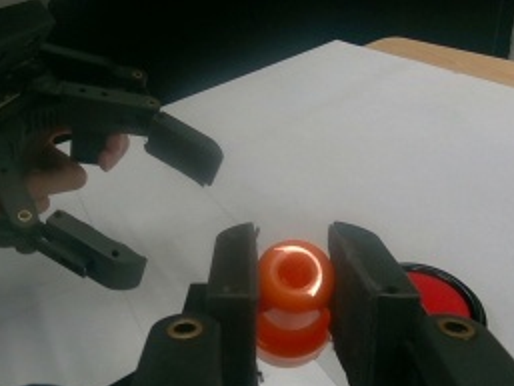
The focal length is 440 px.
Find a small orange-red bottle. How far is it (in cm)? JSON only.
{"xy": [295, 267], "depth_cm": 9.7}
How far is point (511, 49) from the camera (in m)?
1.565
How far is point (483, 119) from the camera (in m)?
0.368
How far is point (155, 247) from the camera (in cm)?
31.4
